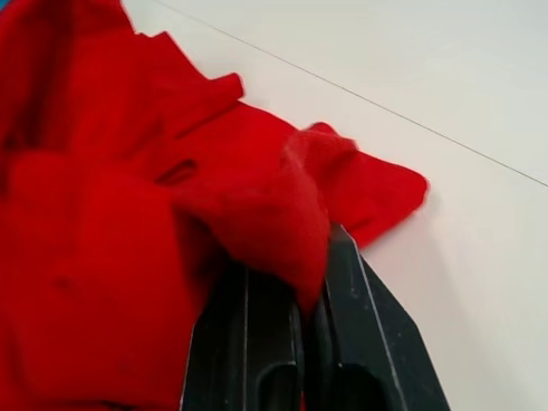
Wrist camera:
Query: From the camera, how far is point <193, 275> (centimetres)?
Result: Depth: 7.4 centimetres.
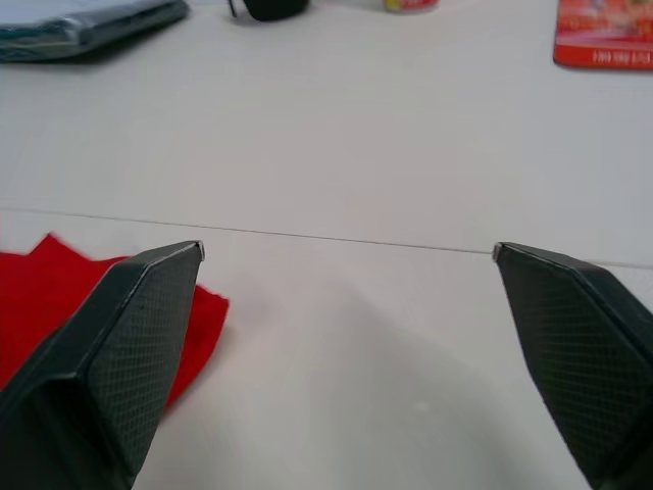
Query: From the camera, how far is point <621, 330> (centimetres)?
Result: Depth: 5.9 centimetres.
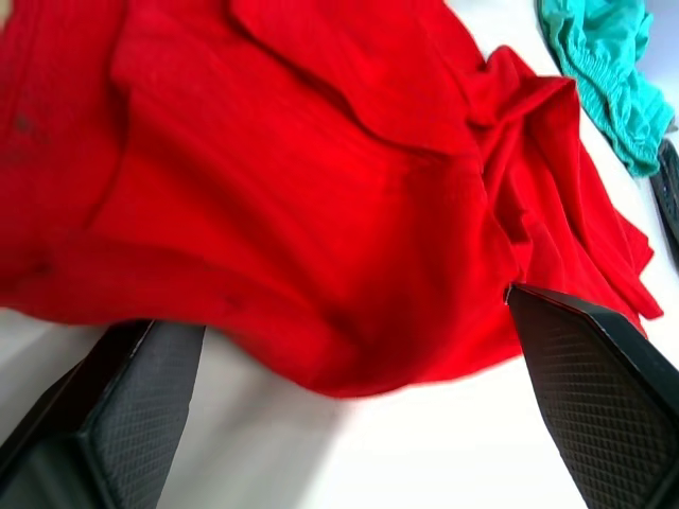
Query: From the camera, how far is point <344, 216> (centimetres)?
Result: Depth: 12.5 centimetres.
